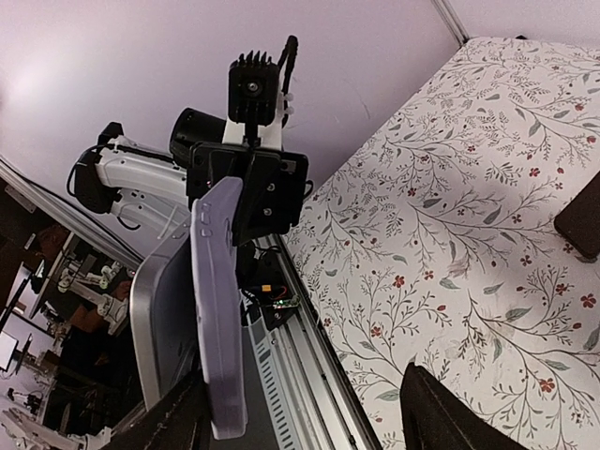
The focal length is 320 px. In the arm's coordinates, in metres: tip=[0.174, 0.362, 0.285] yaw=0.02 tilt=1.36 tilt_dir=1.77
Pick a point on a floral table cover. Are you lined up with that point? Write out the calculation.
Floral table cover: pixel (434, 262)
Going straight down, the gripper lands at: (488, 434)
Offset right in the picture: about 0.001 m
Offset up in the picture: about 0.232 m
Picture right, in the arm's axes = (cos(yaw), sin(yaw)) = (cos(0.02), sin(0.02)) = (1.000, 0.020)
Picture up, in the arm's axes = (-sin(yaw), cos(yaw)) = (-0.020, 1.000)
Move = offset right * picture right + offset up * picture up = 0.001 * (1.000, 0.020) + 0.232 * (-0.020, 1.000) = (-0.004, 0.232) m
Goal = tip + move = (0.174, 0.362) + (-0.004, 0.232) = (0.170, 0.594) m
Length of the move = sqrt((-0.004)^2 + 0.232^2) = 0.232 m
Lined up (within 0.02 m)? 0.232 >= 0.02, so no
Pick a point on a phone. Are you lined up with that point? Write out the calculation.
Phone: pixel (577, 220)
Going straight down, the gripper lands at: (488, 434)
Offset right in the picture: about 0.188 m
Offset up in the picture: about 0.167 m
Picture right, in the arm's axes = (cos(yaw), sin(yaw)) = (cos(0.02), sin(0.02)) = (1.000, 0.020)
Picture up, in the arm's axes = (-sin(yaw), cos(yaw)) = (-0.020, 1.000)
Move = offset right * picture right + offset up * picture up = 0.188 * (1.000, 0.020) + 0.167 * (-0.020, 1.000) = (0.185, 0.171) m
Goal = tip + move = (0.174, 0.362) + (0.185, 0.171) = (0.359, 0.533) m
Length of the move = sqrt(0.185^2 + 0.171^2) = 0.252 m
Lined up (within 0.02 m)? 0.252 >= 0.02, so no
